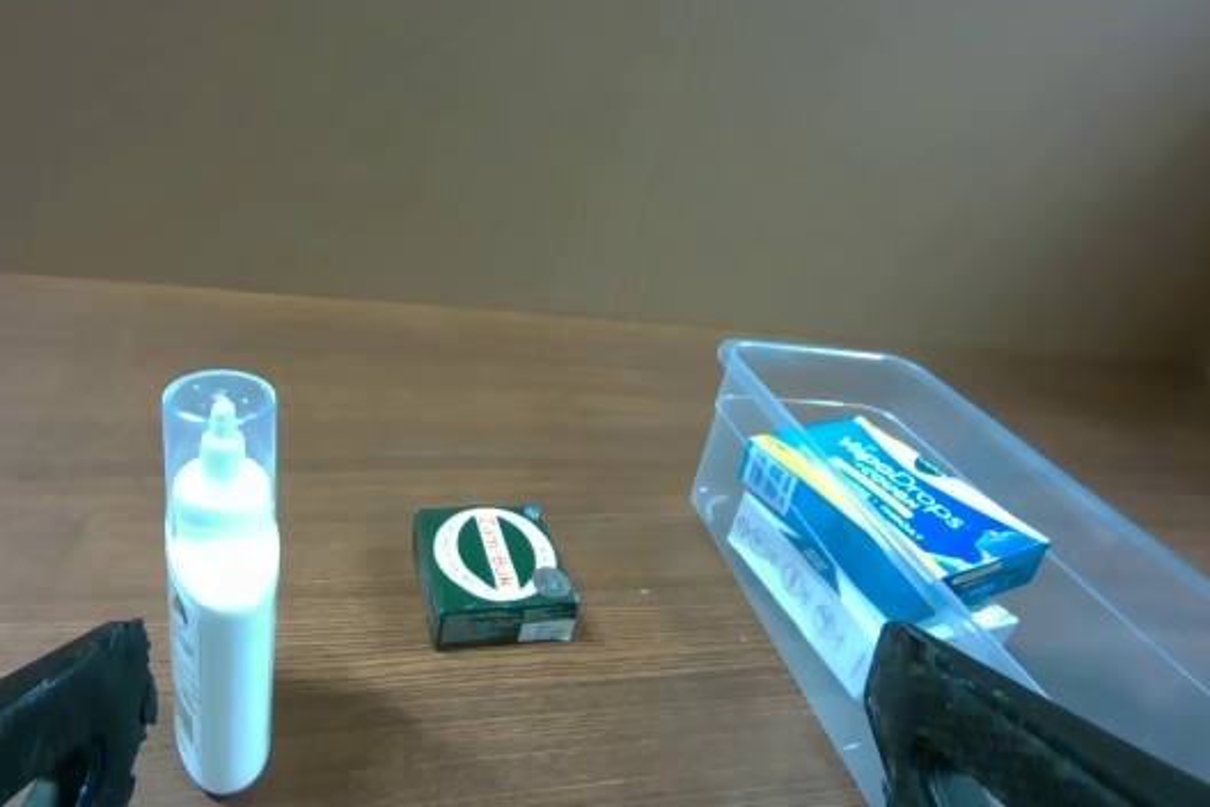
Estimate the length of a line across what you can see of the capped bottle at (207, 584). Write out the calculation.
True size: about 2.9 cm
Edges: (168, 585), (278, 583)
Size in pixels = sqrt((278 - 168)^2 + (585 - 583)^2) = 110 px
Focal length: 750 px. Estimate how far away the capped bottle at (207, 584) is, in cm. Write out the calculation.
Distance = focal length * true size / size in pixels = 750 * 2.9 / 110 = 19.8 cm
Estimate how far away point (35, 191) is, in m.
0.52
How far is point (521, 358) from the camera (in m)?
0.56
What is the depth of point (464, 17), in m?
0.51
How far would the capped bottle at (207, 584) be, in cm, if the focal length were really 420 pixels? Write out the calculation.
Distance = focal length * true size / size in pixels = 420 * 2.9 / 110 = 11.1 cm
